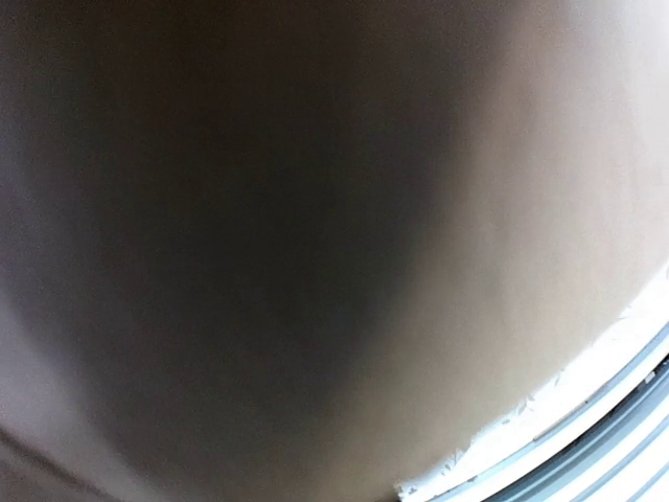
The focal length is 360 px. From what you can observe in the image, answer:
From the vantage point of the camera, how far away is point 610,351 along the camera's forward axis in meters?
0.14

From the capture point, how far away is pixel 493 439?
139mm

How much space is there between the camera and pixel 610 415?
139 millimetres

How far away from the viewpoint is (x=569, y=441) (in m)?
0.14

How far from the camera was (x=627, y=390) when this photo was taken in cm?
13.5

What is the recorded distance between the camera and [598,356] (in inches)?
5.51

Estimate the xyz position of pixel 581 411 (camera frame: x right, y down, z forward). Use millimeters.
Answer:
(128, 85, 138)

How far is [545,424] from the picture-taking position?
13.8 cm

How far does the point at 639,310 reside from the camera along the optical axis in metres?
0.14

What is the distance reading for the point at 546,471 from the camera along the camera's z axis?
0.454 ft
